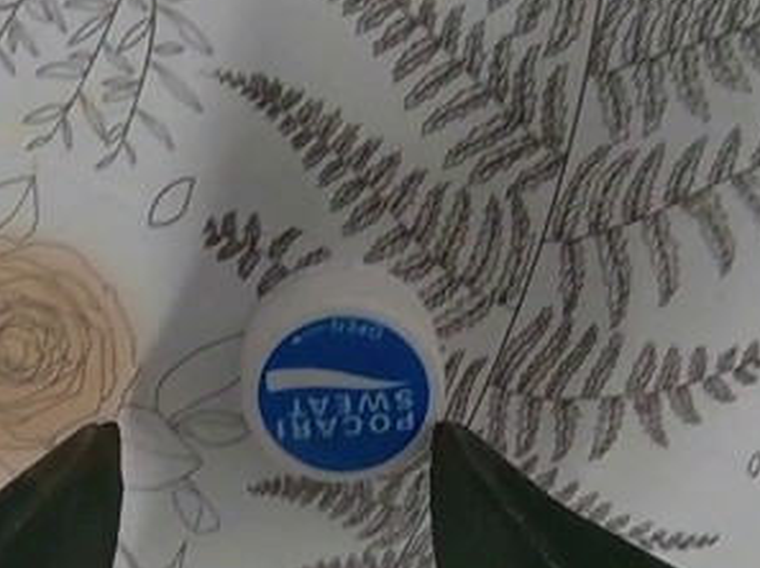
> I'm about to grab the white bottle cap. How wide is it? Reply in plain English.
The width of the white bottle cap is 2.8 centimeters.
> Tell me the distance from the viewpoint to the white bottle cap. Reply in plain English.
The z-distance from the camera to the white bottle cap is 14.1 centimeters.
